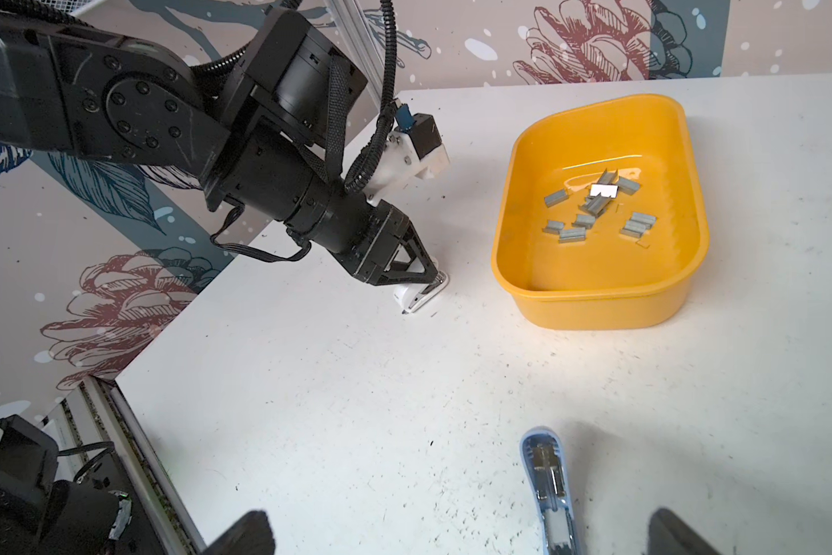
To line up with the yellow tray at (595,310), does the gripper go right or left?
right
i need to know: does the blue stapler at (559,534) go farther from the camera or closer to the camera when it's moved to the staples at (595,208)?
farther
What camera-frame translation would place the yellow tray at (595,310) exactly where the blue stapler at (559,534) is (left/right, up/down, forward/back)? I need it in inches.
1.5 in to the left / 5.5 in down / 1.6 in back
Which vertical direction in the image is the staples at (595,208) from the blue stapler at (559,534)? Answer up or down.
up
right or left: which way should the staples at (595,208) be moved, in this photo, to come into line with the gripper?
left
